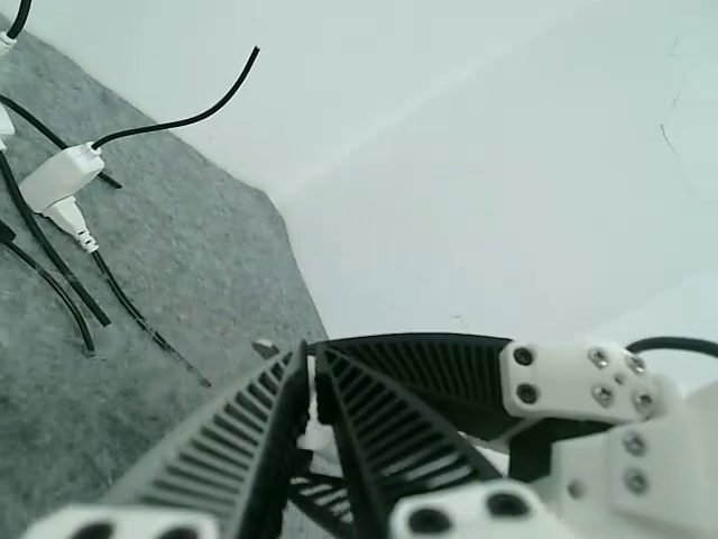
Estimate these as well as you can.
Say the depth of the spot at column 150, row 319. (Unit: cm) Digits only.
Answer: 37.5
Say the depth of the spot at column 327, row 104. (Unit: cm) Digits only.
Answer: 68.4
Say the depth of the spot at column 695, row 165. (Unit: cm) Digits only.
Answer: 63.8
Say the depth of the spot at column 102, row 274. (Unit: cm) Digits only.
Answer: 35.1
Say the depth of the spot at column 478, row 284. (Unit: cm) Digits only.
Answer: 69.1
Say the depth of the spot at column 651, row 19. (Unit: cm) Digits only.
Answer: 67.5
